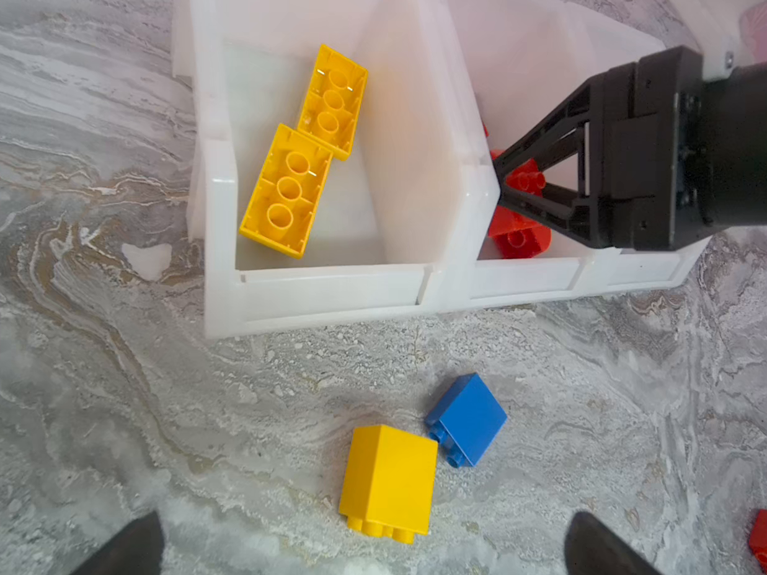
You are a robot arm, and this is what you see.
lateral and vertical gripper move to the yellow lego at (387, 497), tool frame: Right 0.5 inches and down 2.7 inches.
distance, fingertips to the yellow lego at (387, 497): 3.8 inches.
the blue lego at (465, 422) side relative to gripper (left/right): Right.
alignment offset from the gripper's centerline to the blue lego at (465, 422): Right 2.3 inches and down 2.9 inches.
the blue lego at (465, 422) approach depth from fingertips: 4.6 inches.
